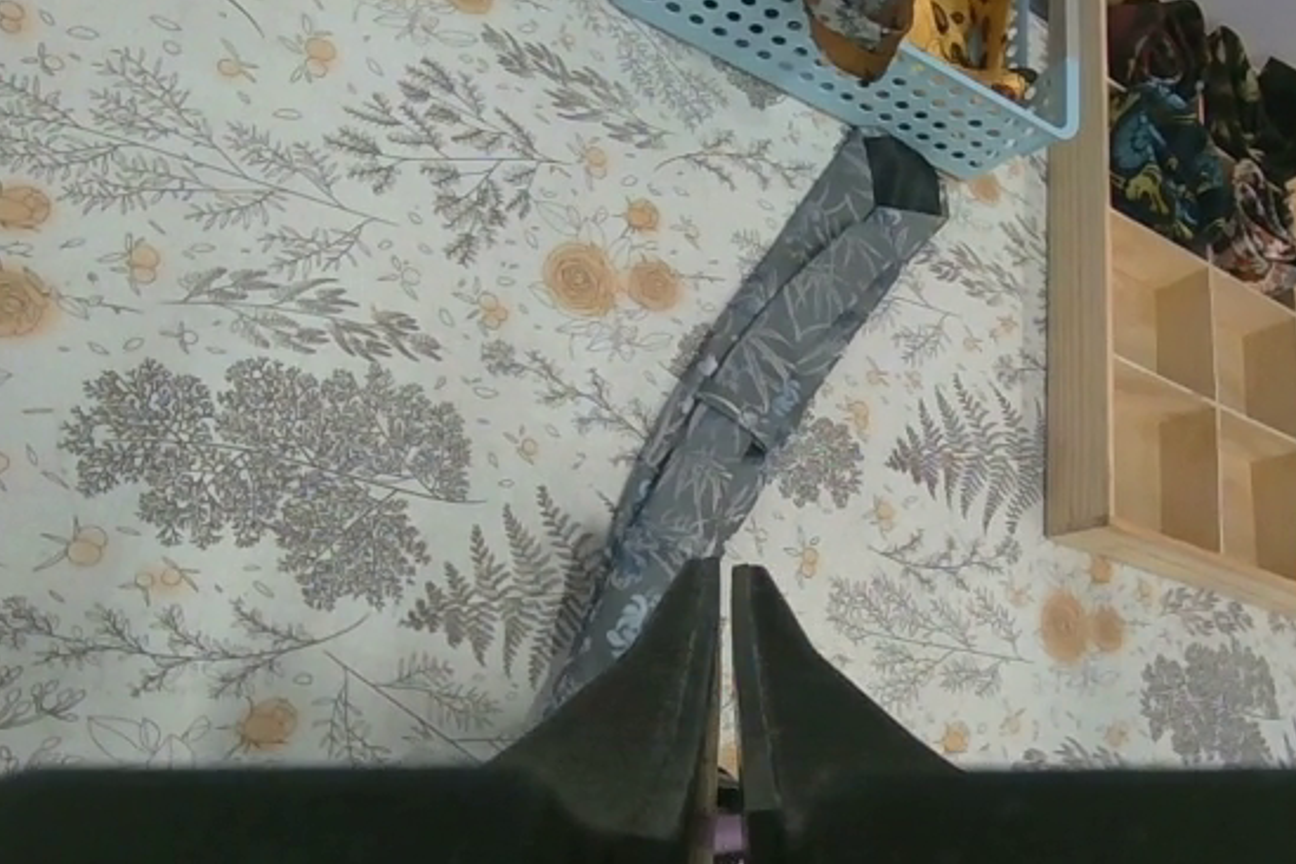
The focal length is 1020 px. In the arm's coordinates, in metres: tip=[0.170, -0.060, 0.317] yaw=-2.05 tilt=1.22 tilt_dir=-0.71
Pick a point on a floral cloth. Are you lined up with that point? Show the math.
Floral cloth: pixel (258, 218)
Spot straight below the gripper: (340, 691)
Error right in the image ≈ -0.054 m
Error up in the image ≈ 0.196 m
Image right, in the arm's axes = (cos(yaw), sin(yaw)) = (cos(-2.05), sin(-2.05)) = (-0.461, -0.887)
Image up, in the arm's axes = (-sin(yaw), cos(yaw)) = (0.887, -0.461)
Move = error right × image right + error up × image up = -0.054 × (-0.461, -0.887) + 0.196 × (0.887, -0.461) = (0.199, -0.042) m
New position = tip + move = (0.170, -0.060) + (0.199, -0.042) = (0.369, -0.102) m
Length of the move = √(0.199² + (-0.042)²) = 0.203 m
Lined up (within 0.02 m)? 0.203 ≥ 0.02, so no
